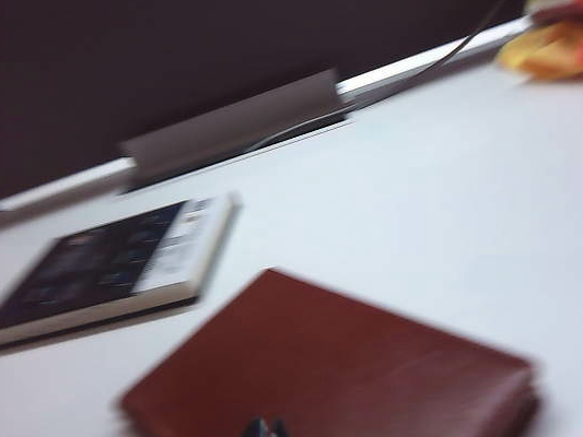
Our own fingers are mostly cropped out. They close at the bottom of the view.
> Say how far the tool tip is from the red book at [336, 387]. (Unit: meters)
It measures 0.180m.
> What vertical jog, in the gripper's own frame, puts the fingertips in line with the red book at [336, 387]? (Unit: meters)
Move 0.132m down.
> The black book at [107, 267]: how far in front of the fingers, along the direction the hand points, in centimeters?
34.0cm ahead.
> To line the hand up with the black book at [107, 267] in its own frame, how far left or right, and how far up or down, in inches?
It's 7.9in to the left and 8.5in down.
